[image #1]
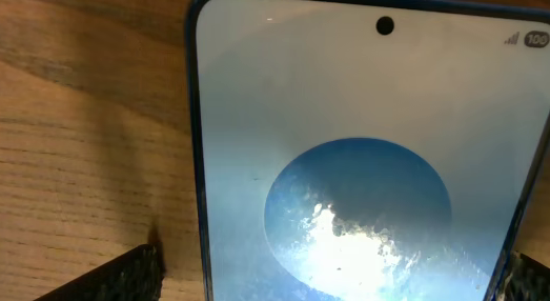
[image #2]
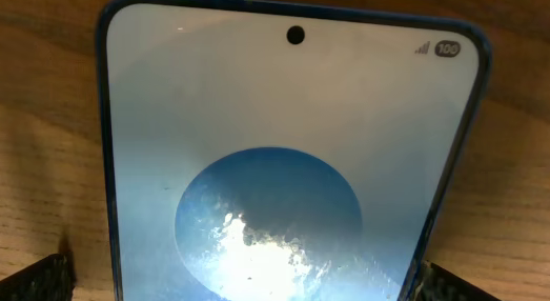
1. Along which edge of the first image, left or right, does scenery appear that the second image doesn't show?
Left.
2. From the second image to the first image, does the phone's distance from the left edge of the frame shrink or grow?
Grow.
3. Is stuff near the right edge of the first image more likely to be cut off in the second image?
No.
